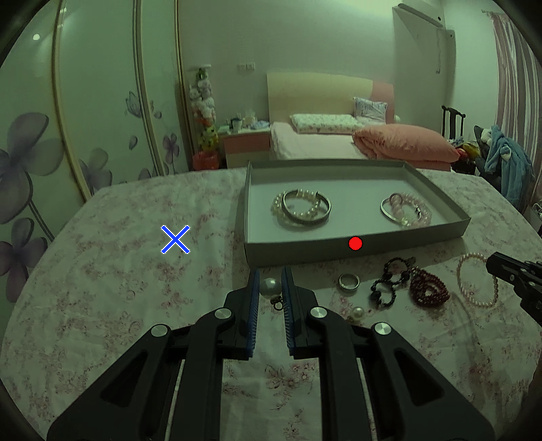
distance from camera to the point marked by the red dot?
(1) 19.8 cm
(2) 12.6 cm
(1)
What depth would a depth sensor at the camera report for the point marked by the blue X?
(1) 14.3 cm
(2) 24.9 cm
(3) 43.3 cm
(2)
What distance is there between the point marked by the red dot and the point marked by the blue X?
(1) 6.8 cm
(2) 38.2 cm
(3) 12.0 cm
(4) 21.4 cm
(4)
